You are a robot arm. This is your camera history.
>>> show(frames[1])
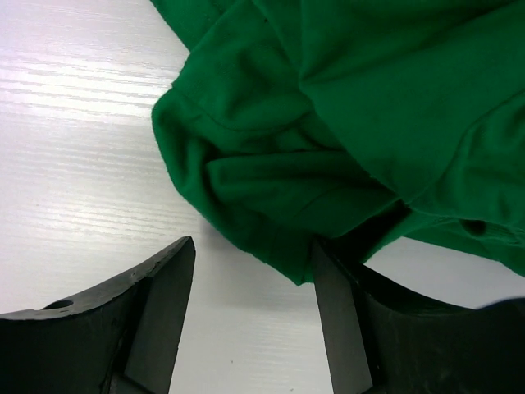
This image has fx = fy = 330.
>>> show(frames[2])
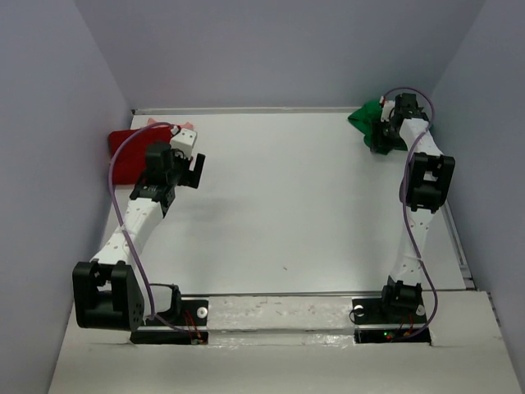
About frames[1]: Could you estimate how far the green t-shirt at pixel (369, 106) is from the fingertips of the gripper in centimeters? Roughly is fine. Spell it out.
Eight centimetres
